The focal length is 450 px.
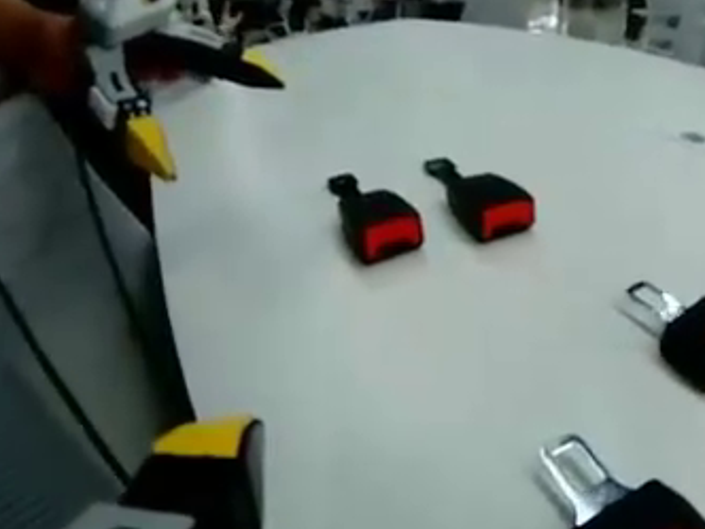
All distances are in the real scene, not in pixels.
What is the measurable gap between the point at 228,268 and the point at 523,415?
246 mm

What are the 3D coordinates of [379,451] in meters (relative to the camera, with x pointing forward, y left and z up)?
(0.202, -0.009, -0.089)

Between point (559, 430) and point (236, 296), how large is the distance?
229mm

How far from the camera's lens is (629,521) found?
0.398 feet

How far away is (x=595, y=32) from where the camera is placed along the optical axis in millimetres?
4184

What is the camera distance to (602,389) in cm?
19.9

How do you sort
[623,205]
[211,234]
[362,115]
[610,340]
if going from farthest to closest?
[362,115] > [211,234] > [623,205] > [610,340]

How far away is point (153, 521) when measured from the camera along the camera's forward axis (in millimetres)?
74

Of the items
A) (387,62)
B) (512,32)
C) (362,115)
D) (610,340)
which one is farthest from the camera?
(512,32)

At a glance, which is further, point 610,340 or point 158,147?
point 158,147

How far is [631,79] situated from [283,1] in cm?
526.0

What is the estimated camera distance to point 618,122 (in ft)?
1.66

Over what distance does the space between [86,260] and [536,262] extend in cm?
33.2

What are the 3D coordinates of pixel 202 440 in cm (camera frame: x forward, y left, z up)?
(10.3, 4.0, -4.3)

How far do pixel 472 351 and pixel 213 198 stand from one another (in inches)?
13.11

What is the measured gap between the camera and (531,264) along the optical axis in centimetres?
29.4

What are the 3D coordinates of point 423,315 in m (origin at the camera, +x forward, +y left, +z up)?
(0.273, -0.043, -0.032)

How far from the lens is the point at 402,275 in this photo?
0.31m

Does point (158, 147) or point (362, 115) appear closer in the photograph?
point (158, 147)

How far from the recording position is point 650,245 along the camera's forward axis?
286 mm

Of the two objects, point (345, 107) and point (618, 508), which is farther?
point (345, 107)

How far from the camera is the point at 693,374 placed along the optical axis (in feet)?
0.59

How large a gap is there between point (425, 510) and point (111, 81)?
329 mm
